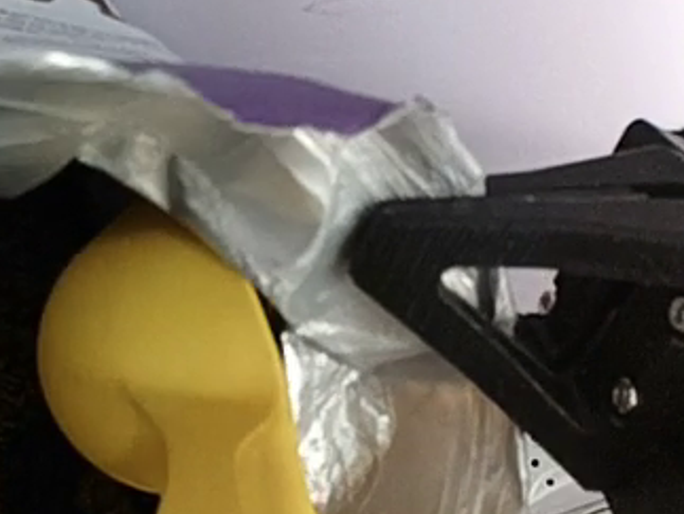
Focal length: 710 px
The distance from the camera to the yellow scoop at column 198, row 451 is 101 millimetres.
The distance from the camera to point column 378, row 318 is 139 millimetres.
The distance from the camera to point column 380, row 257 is 124 millimetres.
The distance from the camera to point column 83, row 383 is 118 millimetres.
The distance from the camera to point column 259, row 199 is 113 millimetres.
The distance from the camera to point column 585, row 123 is 645 millimetres.
